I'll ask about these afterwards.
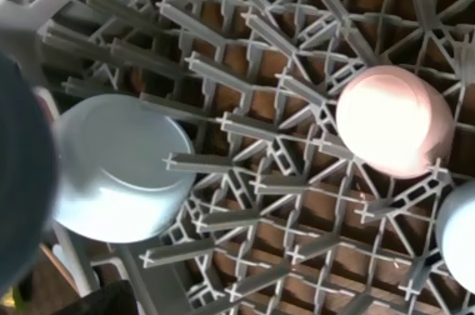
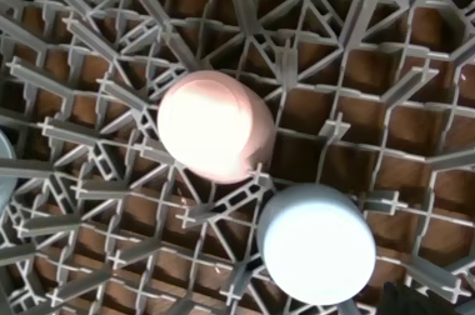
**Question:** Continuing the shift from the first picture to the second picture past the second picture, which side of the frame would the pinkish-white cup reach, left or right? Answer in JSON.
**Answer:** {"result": "left"}

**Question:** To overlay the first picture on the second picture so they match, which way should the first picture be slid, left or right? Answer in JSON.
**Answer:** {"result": "left"}

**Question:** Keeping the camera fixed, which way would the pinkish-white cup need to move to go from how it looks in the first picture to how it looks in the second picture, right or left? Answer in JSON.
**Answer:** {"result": "left"}

